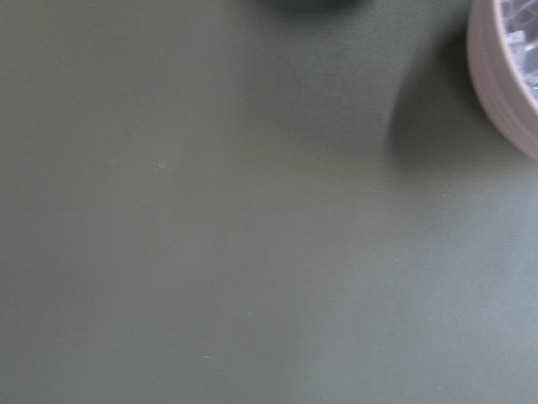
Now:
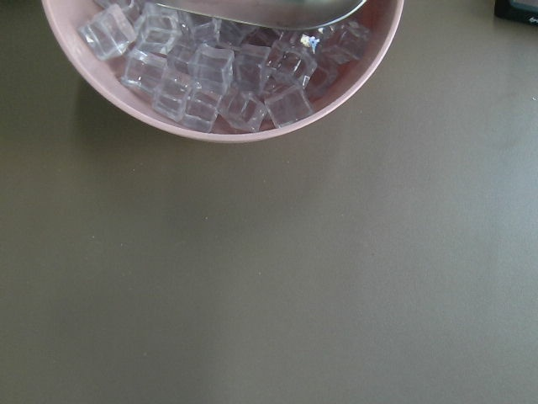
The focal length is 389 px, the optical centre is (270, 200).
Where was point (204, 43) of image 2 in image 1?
out of view
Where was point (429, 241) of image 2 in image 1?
out of view
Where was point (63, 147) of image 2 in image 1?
[396, 165]
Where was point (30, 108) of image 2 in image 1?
[365, 123]
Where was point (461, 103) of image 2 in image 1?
out of view
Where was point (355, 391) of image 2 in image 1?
out of view
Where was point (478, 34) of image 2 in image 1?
out of view
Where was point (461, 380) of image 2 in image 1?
out of view
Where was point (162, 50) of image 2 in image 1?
out of view
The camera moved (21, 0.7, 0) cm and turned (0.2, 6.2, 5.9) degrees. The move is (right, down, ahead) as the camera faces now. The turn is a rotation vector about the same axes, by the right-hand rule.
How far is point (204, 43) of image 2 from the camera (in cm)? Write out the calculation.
In image 1: out of view, so can't triangulate
Depth by eye ~ 24.5 cm
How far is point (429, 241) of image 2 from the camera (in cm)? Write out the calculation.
In image 1: out of view, so can't triangulate
Depth by eye ~ 30.5 cm
